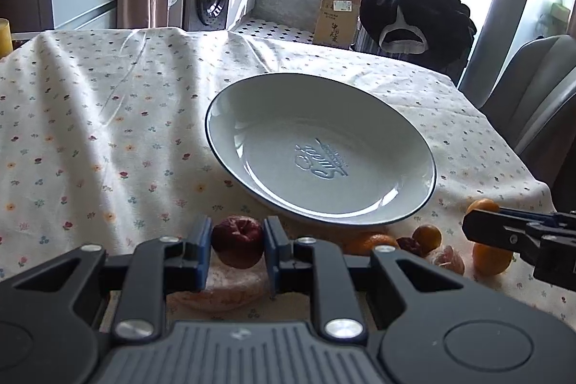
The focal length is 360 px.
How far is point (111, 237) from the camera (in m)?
0.218
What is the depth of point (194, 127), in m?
0.329
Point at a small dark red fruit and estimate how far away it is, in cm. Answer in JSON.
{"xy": [237, 238], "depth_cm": 12.5}
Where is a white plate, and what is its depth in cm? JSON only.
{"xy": [316, 147], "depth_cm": 33.3}
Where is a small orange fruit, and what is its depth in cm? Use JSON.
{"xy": [490, 260], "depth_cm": 22.5}
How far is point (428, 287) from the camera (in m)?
0.074
